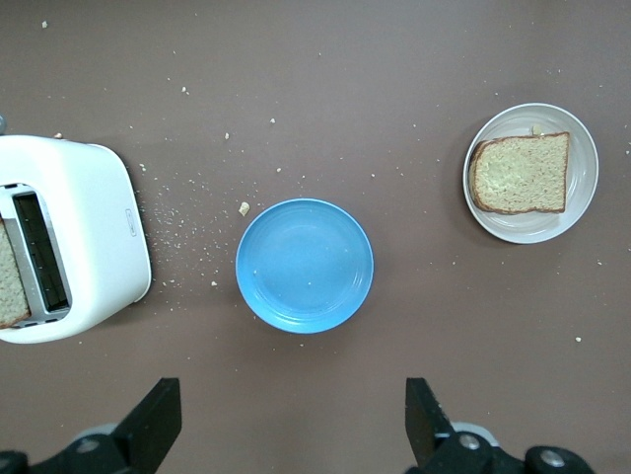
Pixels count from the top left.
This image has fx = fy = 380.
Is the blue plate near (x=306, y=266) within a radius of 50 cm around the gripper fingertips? Yes
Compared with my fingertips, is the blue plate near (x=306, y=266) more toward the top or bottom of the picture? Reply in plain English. The blue plate near (x=306, y=266) is closer to the top edge than the fingertips.
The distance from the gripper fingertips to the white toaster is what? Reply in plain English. The white toaster sits 35.7 cm from the gripper's fingertips.
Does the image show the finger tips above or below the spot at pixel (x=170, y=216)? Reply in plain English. The finger tips appear below the spot at pixel (x=170, y=216) in the image.
